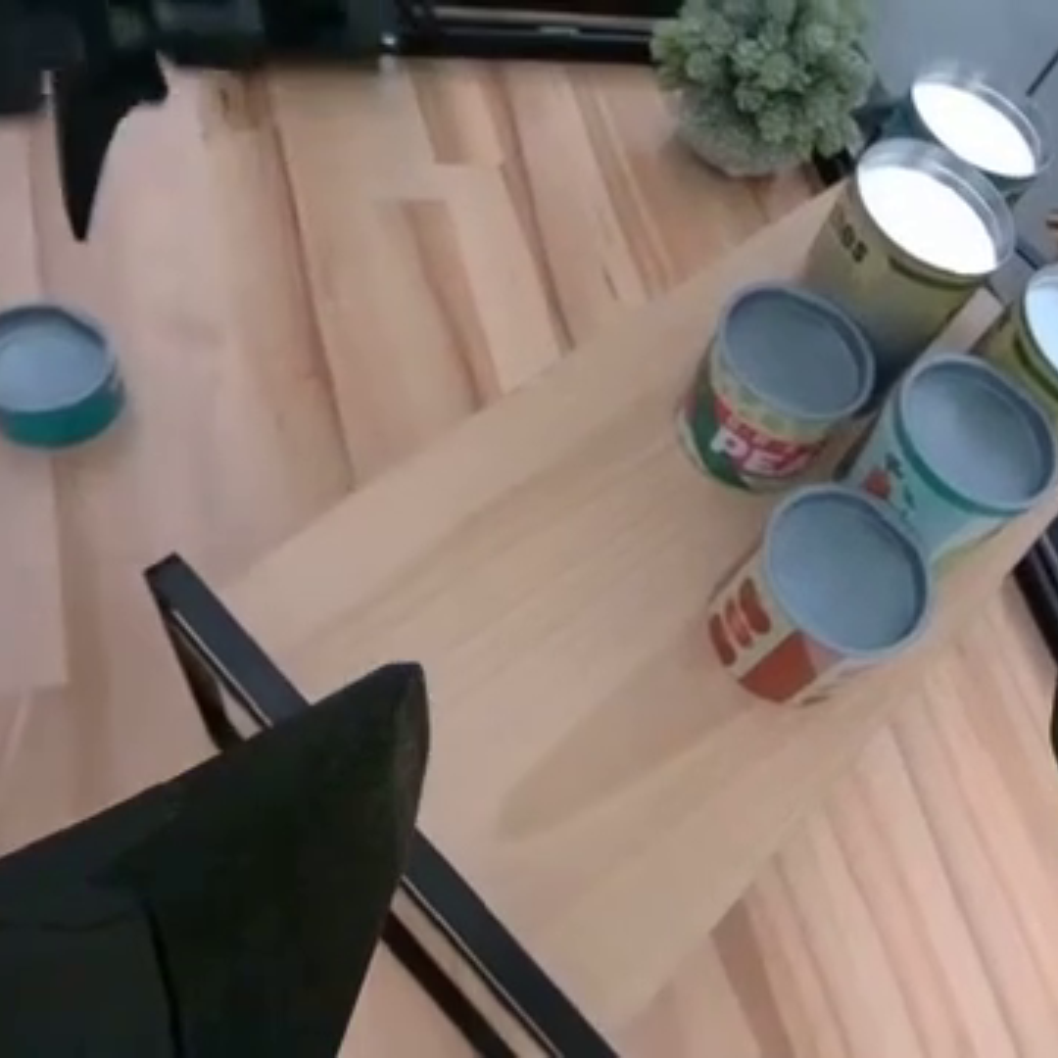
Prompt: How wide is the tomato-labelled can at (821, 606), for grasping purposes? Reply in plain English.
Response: Maybe 5.6 cm.

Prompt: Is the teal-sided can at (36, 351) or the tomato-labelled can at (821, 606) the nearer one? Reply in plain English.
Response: The tomato-labelled can is in front.

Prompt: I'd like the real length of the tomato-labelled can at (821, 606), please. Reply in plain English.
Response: It comes to about 8.3 cm.

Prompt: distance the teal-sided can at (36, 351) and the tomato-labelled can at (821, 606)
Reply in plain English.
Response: About 40.1 cm.

